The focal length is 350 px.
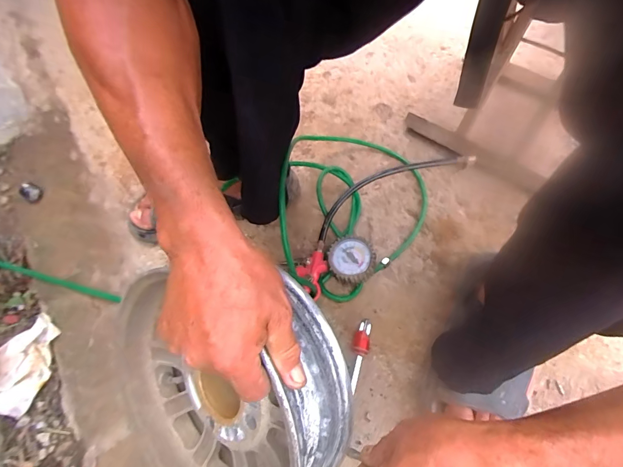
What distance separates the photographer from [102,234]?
2.144ft

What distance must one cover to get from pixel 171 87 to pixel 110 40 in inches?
1.69

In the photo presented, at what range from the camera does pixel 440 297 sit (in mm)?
529

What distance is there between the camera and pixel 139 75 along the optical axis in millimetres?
244

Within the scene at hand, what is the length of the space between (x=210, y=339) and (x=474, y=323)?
0.861ft

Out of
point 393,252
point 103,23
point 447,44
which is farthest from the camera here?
point 447,44

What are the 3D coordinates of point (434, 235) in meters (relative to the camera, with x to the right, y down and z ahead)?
(0.208, 0.004, 0.577)

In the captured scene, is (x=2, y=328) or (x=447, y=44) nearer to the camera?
(x=2, y=328)

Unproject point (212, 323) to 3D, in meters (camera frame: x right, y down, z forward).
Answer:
(-0.065, 0.060, 0.240)

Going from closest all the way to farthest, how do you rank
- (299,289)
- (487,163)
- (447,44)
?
1. (299,289)
2. (487,163)
3. (447,44)

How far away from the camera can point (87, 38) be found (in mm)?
240

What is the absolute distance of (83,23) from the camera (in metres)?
0.240

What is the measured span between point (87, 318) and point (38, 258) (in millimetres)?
179

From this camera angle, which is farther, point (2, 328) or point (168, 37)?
point (2, 328)

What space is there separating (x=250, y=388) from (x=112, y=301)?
1.438 ft

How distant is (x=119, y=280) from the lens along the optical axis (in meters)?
0.609

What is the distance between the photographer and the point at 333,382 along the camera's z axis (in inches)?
12.50

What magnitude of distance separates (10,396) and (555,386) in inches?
30.27

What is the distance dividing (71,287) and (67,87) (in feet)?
1.736

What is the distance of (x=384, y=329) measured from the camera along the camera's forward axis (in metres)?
0.520

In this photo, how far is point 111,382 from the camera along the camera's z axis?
0.526 meters

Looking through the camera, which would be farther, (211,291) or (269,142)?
(269,142)

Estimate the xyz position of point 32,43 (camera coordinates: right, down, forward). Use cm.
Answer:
(-72.4, -49.7, 97.9)
